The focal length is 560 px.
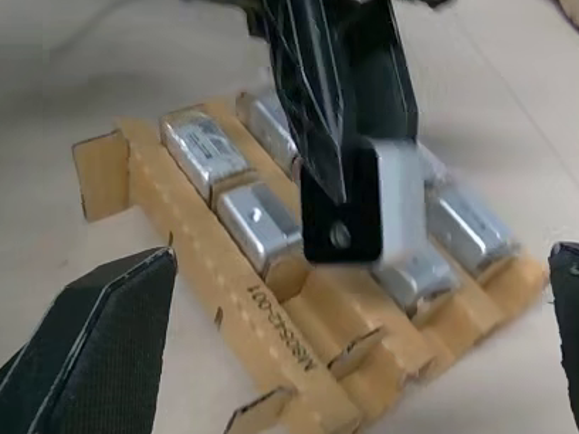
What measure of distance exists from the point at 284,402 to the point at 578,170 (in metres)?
0.281

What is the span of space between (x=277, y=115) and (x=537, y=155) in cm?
20.4

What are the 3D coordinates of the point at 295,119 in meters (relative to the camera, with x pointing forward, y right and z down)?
(0.187, 0.002, -0.032)

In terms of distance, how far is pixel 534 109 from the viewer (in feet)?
1.378

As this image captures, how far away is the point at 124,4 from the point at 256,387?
0.305 m

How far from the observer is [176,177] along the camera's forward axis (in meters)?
0.264

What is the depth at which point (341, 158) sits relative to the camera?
177 millimetres

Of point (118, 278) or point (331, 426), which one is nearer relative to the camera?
point (118, 278)

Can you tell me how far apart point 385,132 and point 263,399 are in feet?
0.349

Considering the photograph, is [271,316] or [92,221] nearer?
[271,316]

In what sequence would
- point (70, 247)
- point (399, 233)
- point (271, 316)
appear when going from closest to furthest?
point (399, 233) < point (271, 316) < point (70, 247)

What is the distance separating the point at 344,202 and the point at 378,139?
0.107 feet

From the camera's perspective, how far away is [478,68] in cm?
44.2

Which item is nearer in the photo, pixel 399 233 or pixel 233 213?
pixel 399 233

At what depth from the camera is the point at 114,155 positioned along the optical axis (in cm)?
26.9

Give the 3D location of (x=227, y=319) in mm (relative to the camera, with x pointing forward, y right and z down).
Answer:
(243, -26, 44)

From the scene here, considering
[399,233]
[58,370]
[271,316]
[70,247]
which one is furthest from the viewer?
[70,247]

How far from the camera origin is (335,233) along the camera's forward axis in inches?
7.42

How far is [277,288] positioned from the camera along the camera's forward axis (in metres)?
0.247

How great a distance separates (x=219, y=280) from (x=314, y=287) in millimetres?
44

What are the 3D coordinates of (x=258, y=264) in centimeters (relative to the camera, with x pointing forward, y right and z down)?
(23.9, -1.3, 2.0)

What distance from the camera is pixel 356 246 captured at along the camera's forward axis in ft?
0.600

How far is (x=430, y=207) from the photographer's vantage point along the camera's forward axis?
27.8cm
